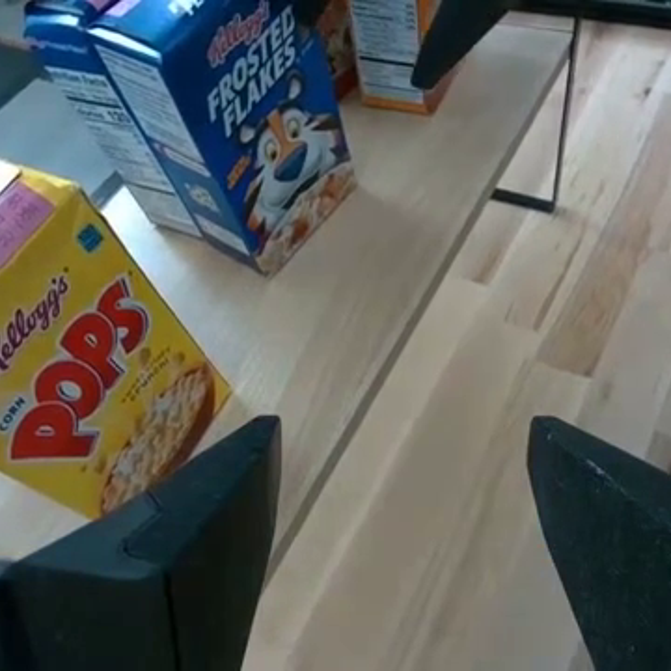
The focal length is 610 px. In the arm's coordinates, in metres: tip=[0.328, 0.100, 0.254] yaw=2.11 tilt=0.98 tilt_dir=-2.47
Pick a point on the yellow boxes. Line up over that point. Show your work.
Yellow boxes: pixel (2, 355)
Going straight down, the gripper lands at: (477, 657)
Error right in the picture ~ -0.110 m
Error up in the picture ~ 0.042 m
Picture right, in the arm's axes = (cos(yaw), sin(yaw)) = (cos(2.11), sin(2.11)) = (-0.513, 0.858)
Picture up, in the arm's axes = (-sin(yaw), cos(yaw)) = (-0.858, -0.513)
Move = error right * picture right + error up * picture up = -0.110 * (-0.513, 0.858) + 0.042 * (-0.858, -0.513) = (0.020, -0.116) m
New position = tip + move = (0.328, 0.100) + (0.020, -0.116) = (0.348, -0.016) m
Length of the move = sqrt(0.020**2 + (-0.116)**2) = 0.118 m
Lined up to begin with (within 0.02 m)? 0.118 >= 0.02, so no
